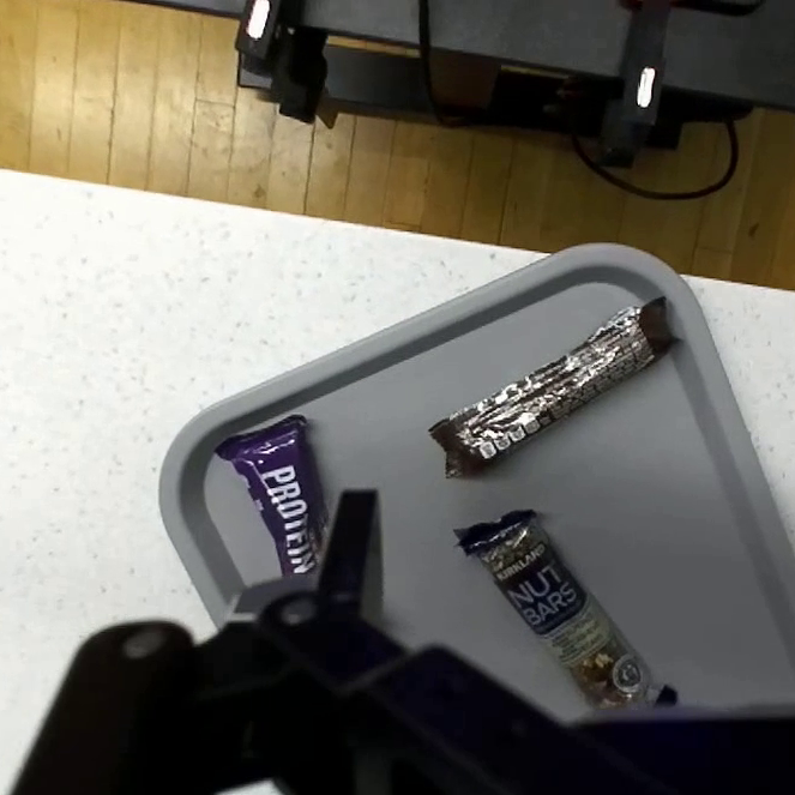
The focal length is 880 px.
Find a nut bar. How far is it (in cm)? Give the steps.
Location: (559, 610)
Edges: (535, 632), (586, 590)
Size in pixels = √((586 - 535)² + (632 - 590)²) = 66 px
Real size ≈ 3.6 cm
Depth = focal length × real size / size in pixels = 880 × 3.6 / 66 = 48.0 cm
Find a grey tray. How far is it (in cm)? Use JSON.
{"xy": [684, 529], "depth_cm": 48.5}
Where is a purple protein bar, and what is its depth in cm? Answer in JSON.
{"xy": [281, 491], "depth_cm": 45.7}
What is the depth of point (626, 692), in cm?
48.7
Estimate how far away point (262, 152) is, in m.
1.266
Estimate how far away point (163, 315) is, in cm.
46.6
